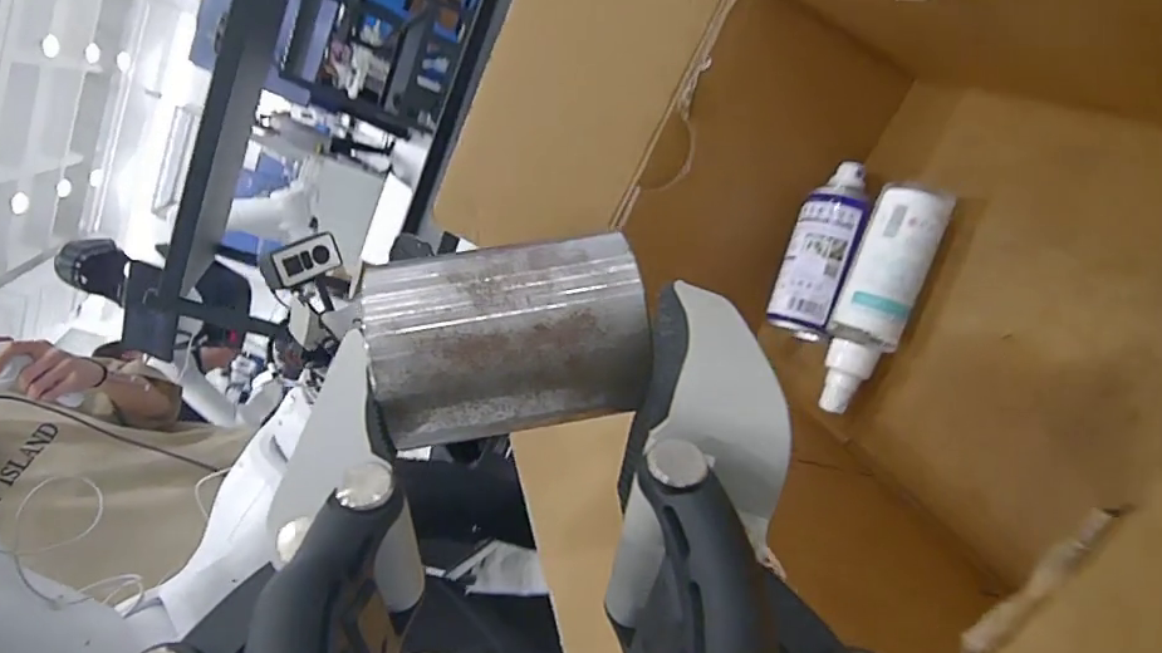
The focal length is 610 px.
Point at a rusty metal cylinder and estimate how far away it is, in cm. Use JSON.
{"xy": [493, 329], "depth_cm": 10.7}
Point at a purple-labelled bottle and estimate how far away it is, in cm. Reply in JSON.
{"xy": [818, 250], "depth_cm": 38.4}
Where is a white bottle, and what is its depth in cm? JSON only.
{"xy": [892, 263], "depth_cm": 34.5}
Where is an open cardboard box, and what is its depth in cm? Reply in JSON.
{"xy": [1070, 183], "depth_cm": 29.1}
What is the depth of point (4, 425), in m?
0.781
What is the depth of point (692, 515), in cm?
7.5
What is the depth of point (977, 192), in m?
0.335
